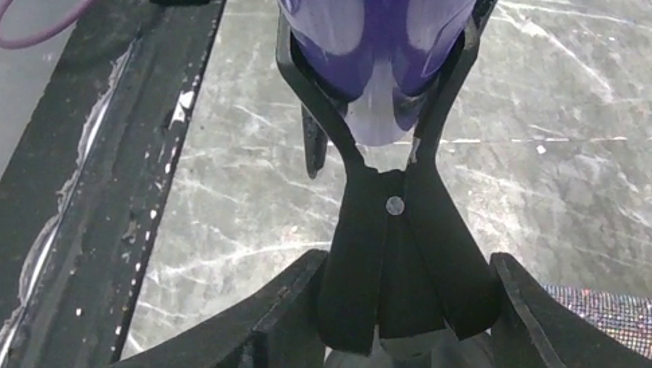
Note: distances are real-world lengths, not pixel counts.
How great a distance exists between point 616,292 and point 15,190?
0.402m

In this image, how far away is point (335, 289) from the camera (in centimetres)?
12.4

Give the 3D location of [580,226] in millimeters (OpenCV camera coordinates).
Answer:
(160, 27, 347)

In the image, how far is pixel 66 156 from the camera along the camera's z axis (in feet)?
1.485

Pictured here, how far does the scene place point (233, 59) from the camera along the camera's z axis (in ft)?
1.604

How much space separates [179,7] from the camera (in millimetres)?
535

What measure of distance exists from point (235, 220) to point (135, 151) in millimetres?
102

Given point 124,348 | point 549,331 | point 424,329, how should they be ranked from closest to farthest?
point 549,331
point 424,329
point 124,348

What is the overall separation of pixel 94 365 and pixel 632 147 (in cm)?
36.4

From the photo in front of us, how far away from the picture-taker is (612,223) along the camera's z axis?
34.3cm

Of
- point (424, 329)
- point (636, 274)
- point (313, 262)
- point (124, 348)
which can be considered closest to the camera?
point (424, 329)

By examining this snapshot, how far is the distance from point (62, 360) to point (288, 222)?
0.150m

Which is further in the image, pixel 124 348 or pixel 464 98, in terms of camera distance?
pixel 464 98

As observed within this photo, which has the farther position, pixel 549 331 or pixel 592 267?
pixel 592 267

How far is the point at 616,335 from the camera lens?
0.272 m

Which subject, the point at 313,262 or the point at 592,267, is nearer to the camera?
the point at 313,262

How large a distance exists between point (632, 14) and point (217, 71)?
0.339 metres

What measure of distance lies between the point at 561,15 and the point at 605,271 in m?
0.233

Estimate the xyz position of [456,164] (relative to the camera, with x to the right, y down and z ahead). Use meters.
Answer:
(0.089, -0.013, 0.391)

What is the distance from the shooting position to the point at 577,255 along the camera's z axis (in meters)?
0.336

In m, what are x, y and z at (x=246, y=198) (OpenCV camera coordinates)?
(-0.051, 0.010, 0.408)

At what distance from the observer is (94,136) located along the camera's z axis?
460 mm

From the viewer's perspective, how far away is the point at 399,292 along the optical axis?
12.2 cm
